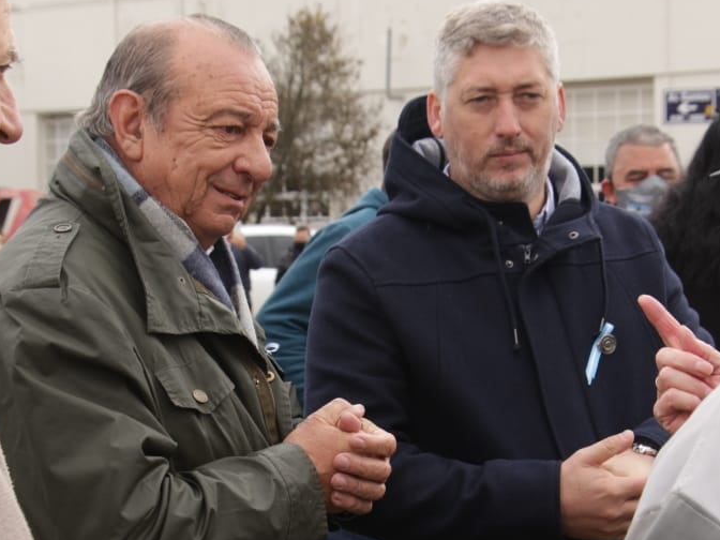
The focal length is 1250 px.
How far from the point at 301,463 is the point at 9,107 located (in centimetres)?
95

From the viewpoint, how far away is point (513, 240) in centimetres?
302

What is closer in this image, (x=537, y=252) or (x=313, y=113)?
(x=537, y=252)

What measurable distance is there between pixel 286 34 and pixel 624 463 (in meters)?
23.7

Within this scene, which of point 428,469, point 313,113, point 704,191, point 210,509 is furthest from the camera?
point 313,113

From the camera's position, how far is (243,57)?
9.59 feet

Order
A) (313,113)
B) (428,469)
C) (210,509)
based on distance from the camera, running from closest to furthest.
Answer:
(210,509)
(428,469)
(313,113)

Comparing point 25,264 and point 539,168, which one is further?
point 539,168

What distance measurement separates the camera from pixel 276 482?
8.09 ft

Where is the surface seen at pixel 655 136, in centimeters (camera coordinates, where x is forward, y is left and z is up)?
(606, -144, 65)

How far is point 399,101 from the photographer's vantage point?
1008 inches

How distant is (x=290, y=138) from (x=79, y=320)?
78.1ft

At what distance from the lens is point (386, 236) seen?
304cm

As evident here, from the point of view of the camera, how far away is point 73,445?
229cm

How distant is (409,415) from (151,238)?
773mm

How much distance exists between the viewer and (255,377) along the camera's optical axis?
2715 millimetres

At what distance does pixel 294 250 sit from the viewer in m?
14.5

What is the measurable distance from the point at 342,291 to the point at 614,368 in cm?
68

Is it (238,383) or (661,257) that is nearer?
(238,383)

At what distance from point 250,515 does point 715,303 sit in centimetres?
210

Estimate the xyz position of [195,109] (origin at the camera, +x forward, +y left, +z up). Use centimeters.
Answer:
(281, 37, 36)

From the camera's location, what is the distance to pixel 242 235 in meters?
15.1

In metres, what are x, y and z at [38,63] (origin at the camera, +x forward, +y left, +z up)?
(28.06, 7.18, 4.60)
